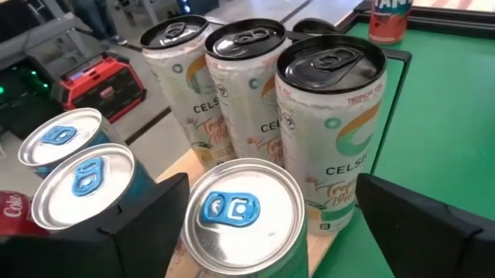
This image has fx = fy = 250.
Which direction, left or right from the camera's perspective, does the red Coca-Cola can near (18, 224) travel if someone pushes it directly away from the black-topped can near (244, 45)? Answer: left
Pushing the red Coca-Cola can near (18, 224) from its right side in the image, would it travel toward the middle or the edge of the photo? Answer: the edge
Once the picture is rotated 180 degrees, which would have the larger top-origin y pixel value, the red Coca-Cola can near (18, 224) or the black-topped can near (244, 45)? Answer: the black-topped can
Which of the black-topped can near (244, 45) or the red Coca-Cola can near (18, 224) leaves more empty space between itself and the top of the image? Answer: the red Coca-Cola can
